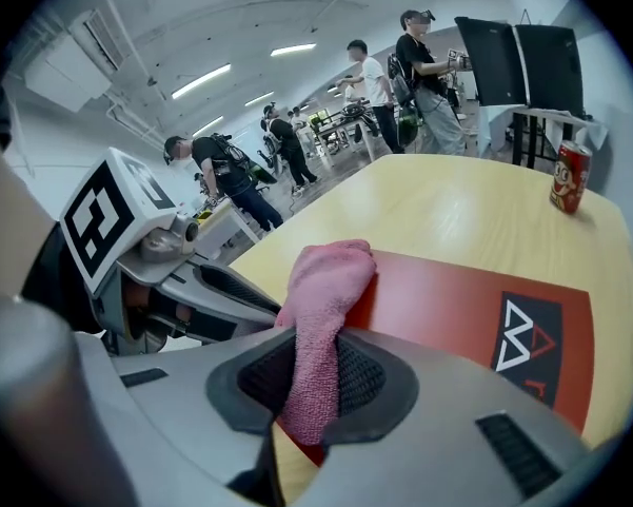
Distance from the book at pixel (456,311) to the cloth at pixel (325,285)? Round it. About 9 cm
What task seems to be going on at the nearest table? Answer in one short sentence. A gripper seems to be wiping a red, flat item with a pink cloth.
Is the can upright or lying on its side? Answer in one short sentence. The can is standing upright.
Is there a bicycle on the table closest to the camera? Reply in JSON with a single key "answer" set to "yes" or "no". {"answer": "no"}
What is the depth value of the book at pixel (456,311)? Round it. About 8 cm
